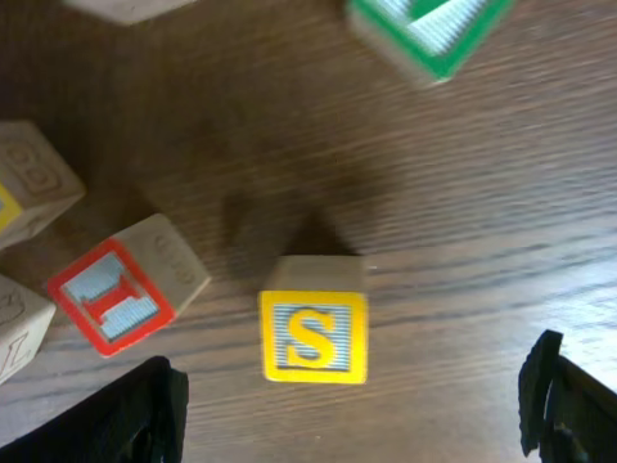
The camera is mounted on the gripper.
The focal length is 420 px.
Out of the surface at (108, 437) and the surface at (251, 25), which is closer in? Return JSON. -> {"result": "surface at (108, 437)"}
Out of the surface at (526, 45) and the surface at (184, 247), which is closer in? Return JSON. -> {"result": "surface at (526, 45)"}
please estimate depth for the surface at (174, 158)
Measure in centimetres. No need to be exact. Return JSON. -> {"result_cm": 14}
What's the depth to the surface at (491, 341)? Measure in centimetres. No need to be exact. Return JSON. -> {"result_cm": 15}
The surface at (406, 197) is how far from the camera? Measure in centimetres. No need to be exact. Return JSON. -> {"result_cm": 14}
